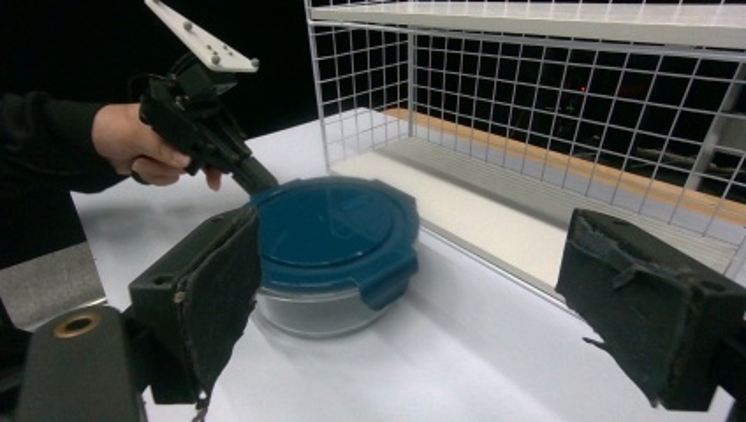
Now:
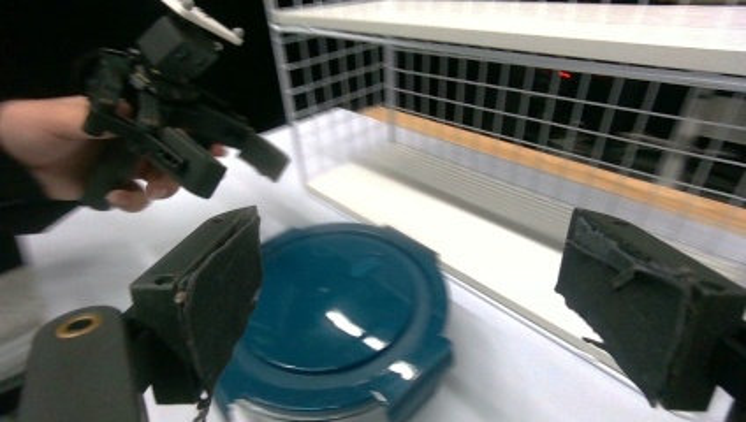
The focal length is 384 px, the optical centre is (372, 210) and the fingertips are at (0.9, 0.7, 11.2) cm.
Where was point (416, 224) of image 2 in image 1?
[428, 203]
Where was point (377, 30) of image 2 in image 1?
[399, 21]
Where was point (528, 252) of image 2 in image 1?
[532, 229]
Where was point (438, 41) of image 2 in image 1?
[456, 29]
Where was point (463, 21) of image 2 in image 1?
[480, 13]
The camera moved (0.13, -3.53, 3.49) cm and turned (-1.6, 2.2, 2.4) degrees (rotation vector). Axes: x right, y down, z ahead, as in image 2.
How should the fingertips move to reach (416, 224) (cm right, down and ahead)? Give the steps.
In image 1: (428, 203)
Lens distortion: small
Without the rotation = (428, 203) rotated by (1.6, -2.2, -2.4) degrees = (413, 190)
Parallax in y = 190 - 224 = -34 px
Pixels from centre = 190 - 210 = -20 px
Depth = (focal length * move down - pixels from centre * move ahead) / parallax = (384 * (-3.53) - (-20) * 3.49) / (-34) = (-1355.52 - (-69.8)) / (-34) = -1285.72 / (-34) = 37.8 cm
Right of the camera = (x - centre x) * depth / focal length = (416 - 372) * 37.8 / 384 = 4.3 cm
Down from the camera = (y - centre y) * depth / focal length = (224 - 210) * 37.8 / 384 = 1.4 cm
Offset = (right, down, depth) - fingertips = (4.3, 1.4, 37.8) - (0.9, 0.7, 11.2) = (3.4, 0.7, 26.6) cm
If I closed now, would that point be between the fingertips? no
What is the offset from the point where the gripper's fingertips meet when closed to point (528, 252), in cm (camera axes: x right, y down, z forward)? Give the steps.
In image 1: (532, 229)
Lens distortion: small
Without the rotation = (532, 229) rotated by (1.6, -2.2, -2.4) degrees = (515, 212)
Parallax in y = 212 - 252 = -40 px
Pixels from centre = 212 - 210 = 2 px
Depth = (focal length * move down - pixels from centre * move ahead) / parallax = (384 * (-3.53) - 2 * 3.49) / (-40) = (-1355.52 - 6.98) / (-40) = -1362.5 / (-40) = 34.1 cm
Right of the camera = (x - centre x) * depth / focal length = (528 - 372) * 34.1 / 384 = 13.9 cm
Down from the camera = (y - centre y) * depth / focal length = (252 - 210) * 34.1 / 384 = 3.7 cm
Offset = (right, down, depth) - fingertips = (13.9, 3.7, 34.1) - (0.9, 0.7, 11.2) = (13.0, 3.0, 22.9) cm
If I closed now, would that point be between the fingertips? no
